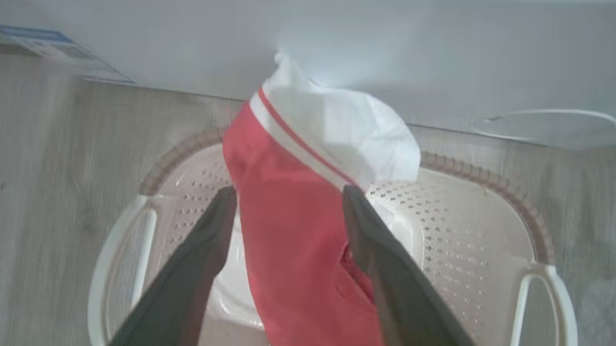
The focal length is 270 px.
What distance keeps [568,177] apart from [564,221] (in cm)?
7.2

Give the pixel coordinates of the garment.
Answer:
(299, 234)

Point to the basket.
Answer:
(469, 229)

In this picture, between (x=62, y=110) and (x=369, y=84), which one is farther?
(x=62, y=110)

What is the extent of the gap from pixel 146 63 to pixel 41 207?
0.239 m

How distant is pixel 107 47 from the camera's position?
222mm

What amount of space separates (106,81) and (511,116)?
465mm

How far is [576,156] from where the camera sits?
0.433 m

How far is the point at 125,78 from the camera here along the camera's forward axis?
0.299 meters

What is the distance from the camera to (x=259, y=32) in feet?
0.589

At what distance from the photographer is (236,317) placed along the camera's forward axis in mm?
318

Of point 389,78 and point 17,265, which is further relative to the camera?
point 17,265

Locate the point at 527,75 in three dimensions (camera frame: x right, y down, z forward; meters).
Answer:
(0.159, -0.071, 0.196)

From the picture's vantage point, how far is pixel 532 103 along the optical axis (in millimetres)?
245

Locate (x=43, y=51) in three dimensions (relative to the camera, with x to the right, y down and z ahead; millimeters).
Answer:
(-255, -118, 241)

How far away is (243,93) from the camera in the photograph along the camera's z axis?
0.991 ft

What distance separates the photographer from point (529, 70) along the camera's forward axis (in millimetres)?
188

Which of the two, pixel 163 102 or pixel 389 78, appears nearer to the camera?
pixel 389 78
